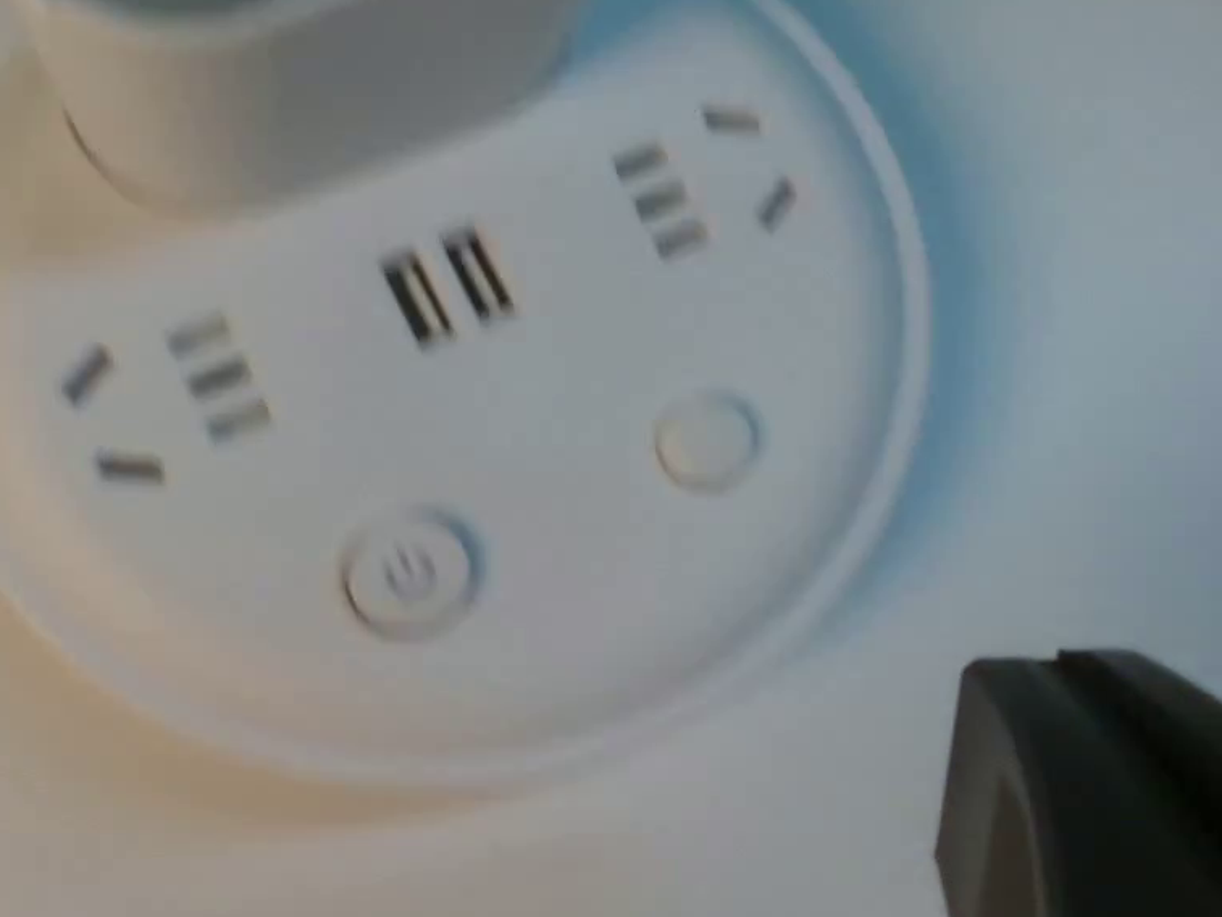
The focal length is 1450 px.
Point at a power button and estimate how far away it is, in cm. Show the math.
Pixel: (409, 575)
Edges: (347, 597), (476, 560)
Size in pixels = √((476 - 347)² + (597 - 560)²) = 134 px
Actual size ≈ 1.6 cm
Distance from the camera = focal length × actual size / size in pixels = 1450 × 1.6 / 134 = 17.3 cm
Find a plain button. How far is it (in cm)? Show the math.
Pixel: (704, 441)
Edges: (654, 443), (757, 443)
Size in pixels = 757 - 654 = 103 px
Actual size ≈ 1.3 cm
Distance from the camera = focal length × actual size / size in pixels = 1450 × 1.3 / 103 = 18.3 cm
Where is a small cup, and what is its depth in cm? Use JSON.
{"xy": [275, 12], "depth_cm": 13.4}
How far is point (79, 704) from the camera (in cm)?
20.0
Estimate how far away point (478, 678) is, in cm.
17.8
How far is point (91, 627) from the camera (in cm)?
17.4
